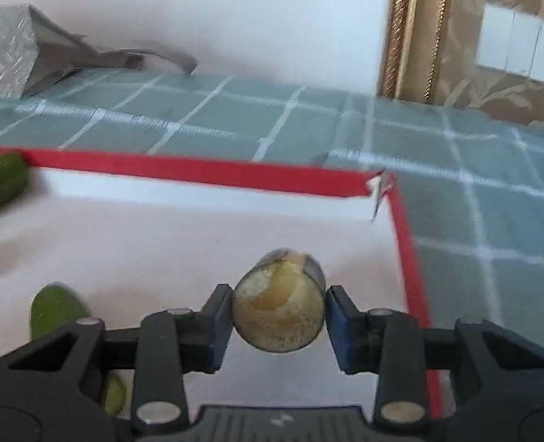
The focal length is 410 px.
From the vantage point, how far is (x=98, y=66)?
1.864 ft

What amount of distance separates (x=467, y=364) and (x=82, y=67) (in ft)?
2.003

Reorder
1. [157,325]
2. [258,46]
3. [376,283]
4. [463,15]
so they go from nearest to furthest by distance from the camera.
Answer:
[157,325]
[376,283]
[463,15]
[258,46]

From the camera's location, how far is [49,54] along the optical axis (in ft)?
1.468

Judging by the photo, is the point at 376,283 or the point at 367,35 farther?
the point at 367,35

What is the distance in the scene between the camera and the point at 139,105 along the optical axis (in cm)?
43.0

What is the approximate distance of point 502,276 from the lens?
239 mm

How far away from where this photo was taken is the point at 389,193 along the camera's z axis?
249mm

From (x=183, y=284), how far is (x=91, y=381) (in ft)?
0.487

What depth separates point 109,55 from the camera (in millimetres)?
587

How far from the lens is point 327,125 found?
0.413 meters

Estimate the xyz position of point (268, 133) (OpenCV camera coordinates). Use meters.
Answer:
(-0.003, -0.082, 0.386)

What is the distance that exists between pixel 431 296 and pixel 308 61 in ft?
1.696

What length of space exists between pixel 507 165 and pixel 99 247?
0.370 m

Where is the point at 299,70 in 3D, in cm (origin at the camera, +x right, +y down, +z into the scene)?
(4.4, -24.8, 65.4)

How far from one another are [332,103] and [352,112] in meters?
0.030

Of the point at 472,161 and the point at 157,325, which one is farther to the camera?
the point at 472,161

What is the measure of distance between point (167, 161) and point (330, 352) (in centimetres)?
16.2

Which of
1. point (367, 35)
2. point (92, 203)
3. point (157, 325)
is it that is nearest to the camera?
point (157, 325)

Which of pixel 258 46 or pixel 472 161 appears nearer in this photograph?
pixel 472 161

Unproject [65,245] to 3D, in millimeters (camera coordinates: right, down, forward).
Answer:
(-128, 16, 235)

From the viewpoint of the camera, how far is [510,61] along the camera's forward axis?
48.3 centimetres

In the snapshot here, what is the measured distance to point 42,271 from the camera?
21.5cm
